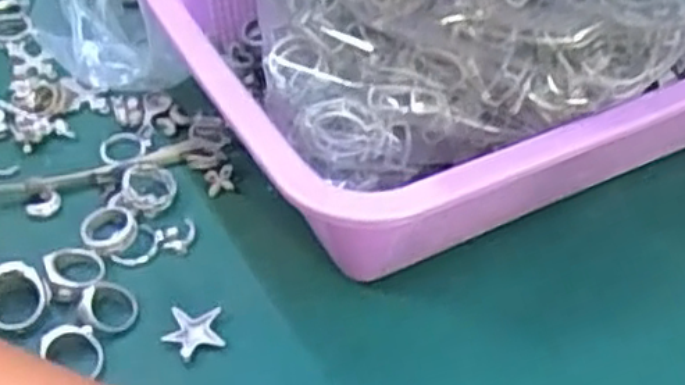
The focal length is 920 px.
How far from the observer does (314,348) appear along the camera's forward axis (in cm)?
37.2

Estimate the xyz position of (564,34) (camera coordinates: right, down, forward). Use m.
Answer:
(0.080, -0.057, 0.327)

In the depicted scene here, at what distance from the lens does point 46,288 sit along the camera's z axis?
1.234 feet

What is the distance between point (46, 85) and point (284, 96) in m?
0.154

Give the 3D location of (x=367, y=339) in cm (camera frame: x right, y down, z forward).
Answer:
(1.0, 6.0, 37.6)

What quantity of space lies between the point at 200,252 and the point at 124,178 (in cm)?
5.1

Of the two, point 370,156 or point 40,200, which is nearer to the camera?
point 370,156

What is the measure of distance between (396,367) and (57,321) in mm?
135

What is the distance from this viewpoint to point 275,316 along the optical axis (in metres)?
0.382

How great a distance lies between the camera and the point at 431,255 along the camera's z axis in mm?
392

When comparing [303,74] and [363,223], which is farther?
[303,74]

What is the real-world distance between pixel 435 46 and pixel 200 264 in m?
0.138

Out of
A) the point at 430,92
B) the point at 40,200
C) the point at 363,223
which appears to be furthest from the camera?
the point at 40,200

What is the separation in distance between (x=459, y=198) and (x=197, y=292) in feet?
0.410

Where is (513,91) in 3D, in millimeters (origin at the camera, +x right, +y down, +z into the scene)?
(64, -38, 344)

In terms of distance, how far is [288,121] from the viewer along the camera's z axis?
380 mm

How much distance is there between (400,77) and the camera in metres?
0.357

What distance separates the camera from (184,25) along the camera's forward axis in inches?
14.73

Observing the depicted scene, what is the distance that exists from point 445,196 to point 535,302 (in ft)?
0.307

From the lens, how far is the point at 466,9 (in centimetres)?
31.7

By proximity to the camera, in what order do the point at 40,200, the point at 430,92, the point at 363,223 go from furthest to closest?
the point at 40,200 → the point at 430,92 → the point at 363,223

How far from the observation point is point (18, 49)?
1.588ft

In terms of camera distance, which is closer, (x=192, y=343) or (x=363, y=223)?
(x=363, y=223)
